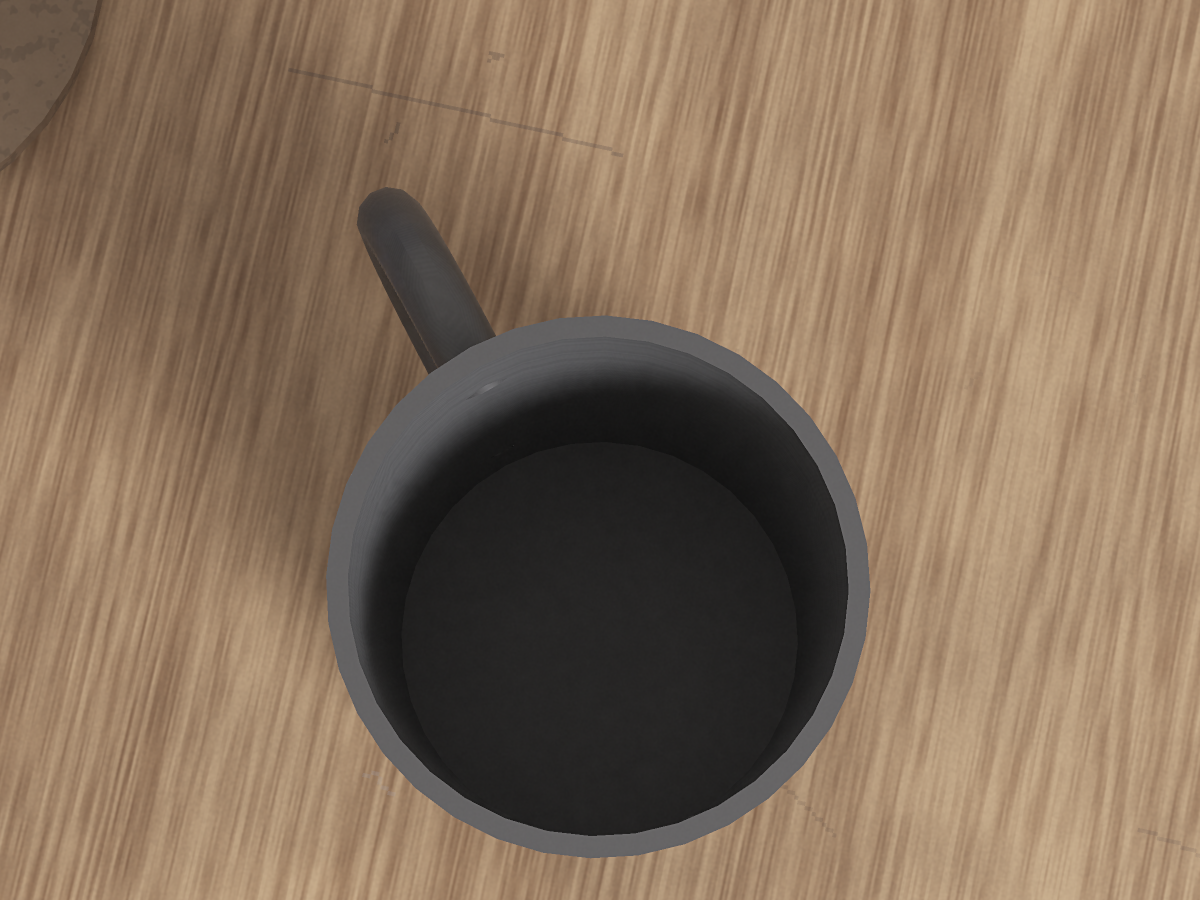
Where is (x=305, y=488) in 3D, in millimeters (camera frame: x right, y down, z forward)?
(-52, 7, 516)

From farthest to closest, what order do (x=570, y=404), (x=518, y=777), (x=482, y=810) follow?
(x=518, y=777)
(x=570, y=404)
(x=482, y=810)

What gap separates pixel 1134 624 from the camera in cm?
51.2

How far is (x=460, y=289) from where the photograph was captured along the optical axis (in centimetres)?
42.3

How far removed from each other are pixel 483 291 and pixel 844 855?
11.8 cm

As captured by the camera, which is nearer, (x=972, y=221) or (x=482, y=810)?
(x=482, y=810)

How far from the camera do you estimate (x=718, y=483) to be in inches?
20.13

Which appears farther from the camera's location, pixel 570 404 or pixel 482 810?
pixel 570 404

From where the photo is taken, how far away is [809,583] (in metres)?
0.470

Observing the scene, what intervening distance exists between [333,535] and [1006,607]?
0.509ft

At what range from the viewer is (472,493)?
0.511 meters

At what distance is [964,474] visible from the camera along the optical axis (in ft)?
1.692

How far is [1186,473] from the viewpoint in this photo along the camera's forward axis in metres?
0.516

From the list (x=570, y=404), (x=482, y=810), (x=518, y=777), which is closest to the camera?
(x=482, y=810)

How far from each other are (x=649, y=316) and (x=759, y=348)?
0.067ft

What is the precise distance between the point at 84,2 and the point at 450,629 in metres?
0.131

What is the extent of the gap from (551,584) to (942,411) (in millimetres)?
76

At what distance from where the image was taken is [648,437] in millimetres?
499

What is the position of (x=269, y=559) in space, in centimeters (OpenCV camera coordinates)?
(-5.8, 1.9, 51.4)

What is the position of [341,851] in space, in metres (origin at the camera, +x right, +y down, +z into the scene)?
(-0.045, 0.070, 0.507)

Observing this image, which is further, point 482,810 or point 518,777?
point 518,777

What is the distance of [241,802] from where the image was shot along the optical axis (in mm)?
508

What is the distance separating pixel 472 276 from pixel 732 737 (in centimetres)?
9.4
